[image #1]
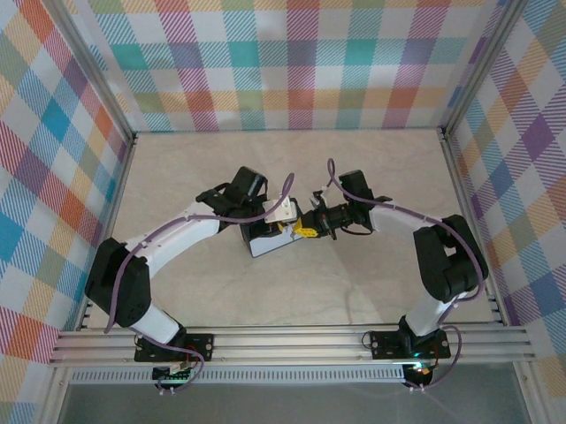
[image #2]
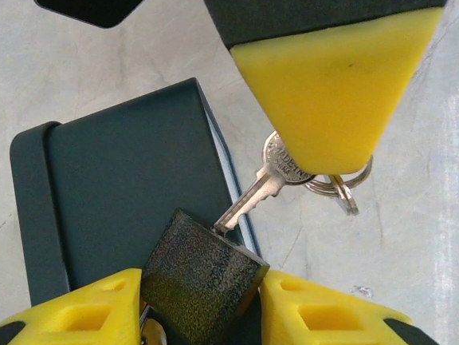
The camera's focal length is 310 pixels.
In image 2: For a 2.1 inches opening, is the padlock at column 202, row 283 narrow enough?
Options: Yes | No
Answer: Yes
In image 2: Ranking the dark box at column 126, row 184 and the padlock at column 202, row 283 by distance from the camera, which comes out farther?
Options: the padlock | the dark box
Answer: the dark box
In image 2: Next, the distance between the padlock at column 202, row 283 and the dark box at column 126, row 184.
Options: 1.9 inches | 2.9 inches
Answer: 1.9 inches
